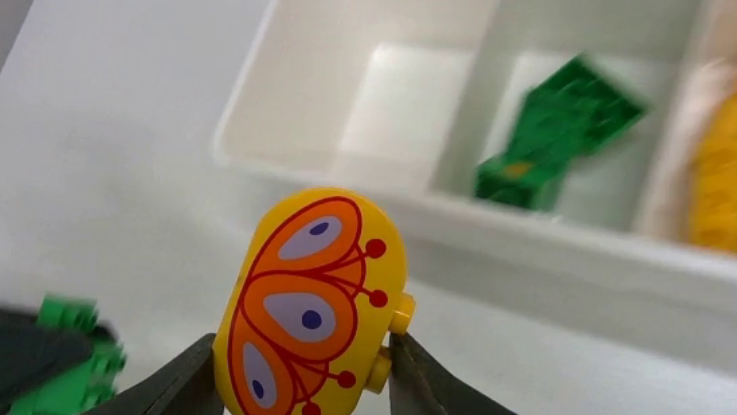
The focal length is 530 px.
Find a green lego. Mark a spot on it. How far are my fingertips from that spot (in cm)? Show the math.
Where the fingertips would meet: at (307, 344), depth ≈ 14.9 cm
Green lego: at (525, 184), depth ≈ 25.9 cm
Ahead = object depth - fingertip depth = 25.9 - 14.9 = 11.0 cm
Right of the fingertips ≈ 10.3 cm
Down from the fingertips ≈ -6.4 cm
Total distance = √(ahead² + right² + down²) = √(11.0² + 10.3² + (-6.4)²) = 16.4 cm
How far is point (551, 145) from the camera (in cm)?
26.3
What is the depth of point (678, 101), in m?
0.262
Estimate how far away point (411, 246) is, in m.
0.310
